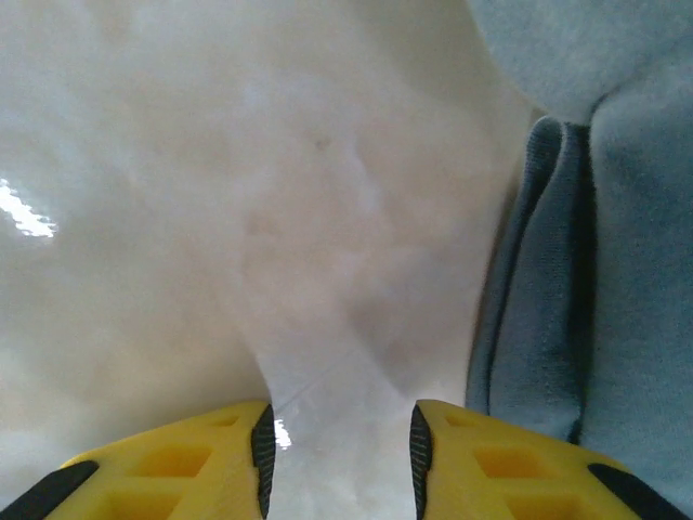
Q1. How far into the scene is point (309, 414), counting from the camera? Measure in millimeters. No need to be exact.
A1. From the viewpoint of this photo, point (309, 414) is 95 mm away.

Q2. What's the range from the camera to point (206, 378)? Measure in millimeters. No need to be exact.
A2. The depth of point (206, 378) is 85 mm.

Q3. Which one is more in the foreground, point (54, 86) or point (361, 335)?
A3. When point (54, 86) and point (361, 335) are compared by distance to the camera, the closer is point (54, 86).

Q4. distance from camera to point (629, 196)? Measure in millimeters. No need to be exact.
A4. The camera is separated from point (629, 196) by 76 mm.

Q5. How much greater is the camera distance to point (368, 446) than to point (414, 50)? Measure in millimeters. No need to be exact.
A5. Taking point (414, 50) as the reference, point (368, 446) is farther away by 32 mm.

